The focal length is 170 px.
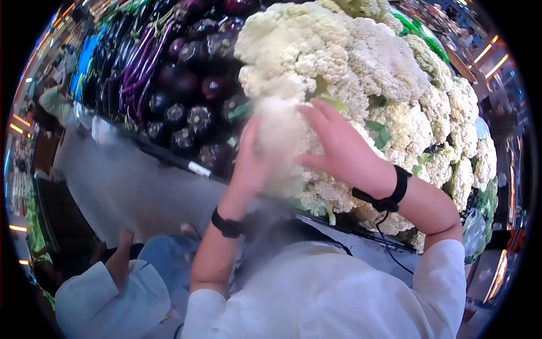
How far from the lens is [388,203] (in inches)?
7.83

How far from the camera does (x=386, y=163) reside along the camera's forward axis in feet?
0.648

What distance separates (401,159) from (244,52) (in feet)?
1.439

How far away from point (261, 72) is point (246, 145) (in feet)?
0.467

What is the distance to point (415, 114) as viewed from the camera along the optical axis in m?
0.314

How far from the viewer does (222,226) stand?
283 millimetres

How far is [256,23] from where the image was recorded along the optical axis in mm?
235

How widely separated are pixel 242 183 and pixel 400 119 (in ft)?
1.319

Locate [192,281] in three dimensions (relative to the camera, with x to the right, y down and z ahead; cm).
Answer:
(-15.6, 22.5, 27.5)

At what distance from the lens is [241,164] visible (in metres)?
0.298

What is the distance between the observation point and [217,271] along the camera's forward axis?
0.932 feet

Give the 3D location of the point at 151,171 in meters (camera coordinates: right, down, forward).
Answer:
(-0.895, 0.004, 1.103)

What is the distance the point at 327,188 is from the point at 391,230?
0.213 m

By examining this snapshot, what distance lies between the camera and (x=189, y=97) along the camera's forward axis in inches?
17.69

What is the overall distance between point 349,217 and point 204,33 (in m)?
0.729

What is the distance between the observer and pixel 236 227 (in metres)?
0.293

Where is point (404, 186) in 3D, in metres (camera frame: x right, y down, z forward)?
(0.186, 0.022, 0.185)
